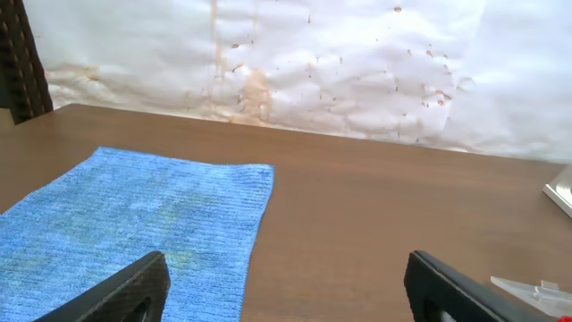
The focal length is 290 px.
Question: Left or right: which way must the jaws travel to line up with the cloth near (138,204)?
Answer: Left.

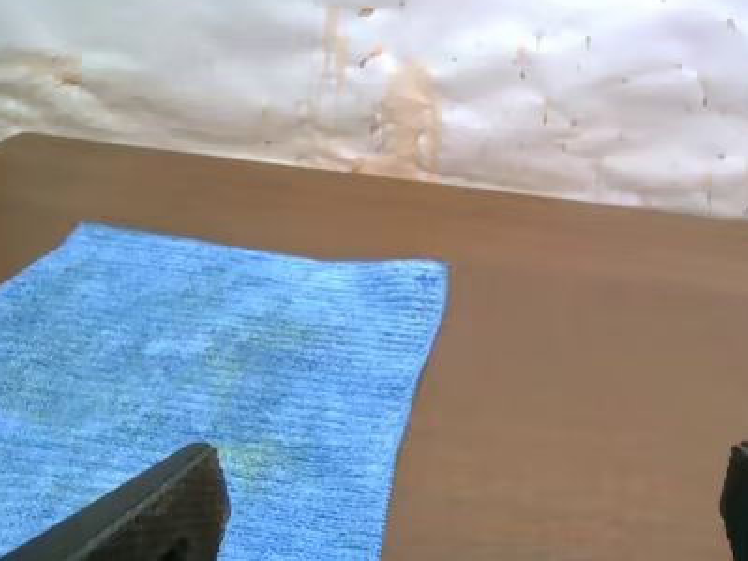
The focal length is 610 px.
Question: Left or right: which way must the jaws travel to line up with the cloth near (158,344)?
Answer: Left.

